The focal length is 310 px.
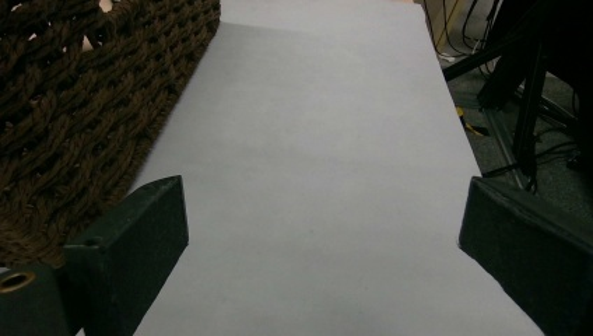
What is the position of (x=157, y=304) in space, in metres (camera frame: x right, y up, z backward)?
(-0.062, -0.061, -0.135)

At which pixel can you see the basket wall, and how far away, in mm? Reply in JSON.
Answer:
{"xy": [64, 119], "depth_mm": 125}

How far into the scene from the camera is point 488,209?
0.076 meters

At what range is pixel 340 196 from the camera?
0.180 m

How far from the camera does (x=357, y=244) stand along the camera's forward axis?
0.161 meters

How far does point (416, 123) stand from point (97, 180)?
207 mm

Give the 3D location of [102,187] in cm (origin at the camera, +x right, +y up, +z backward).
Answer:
(-9.7, -1.0, -15.1)

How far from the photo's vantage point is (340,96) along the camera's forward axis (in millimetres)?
243

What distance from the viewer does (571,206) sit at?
3.310ft

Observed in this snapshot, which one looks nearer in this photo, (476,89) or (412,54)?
(412,54)

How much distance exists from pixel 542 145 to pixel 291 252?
1.417m

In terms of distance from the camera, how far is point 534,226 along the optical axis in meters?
0.064

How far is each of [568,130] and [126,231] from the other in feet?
5.204

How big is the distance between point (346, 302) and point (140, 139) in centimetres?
14.8

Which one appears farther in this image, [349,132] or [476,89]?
[476,89]

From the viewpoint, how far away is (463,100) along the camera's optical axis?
1308 mm

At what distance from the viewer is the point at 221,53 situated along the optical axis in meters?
0.273

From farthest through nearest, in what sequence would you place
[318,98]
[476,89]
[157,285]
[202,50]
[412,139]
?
[476,89] > [202,50] > [318,98] > [412,139] > [157,285]
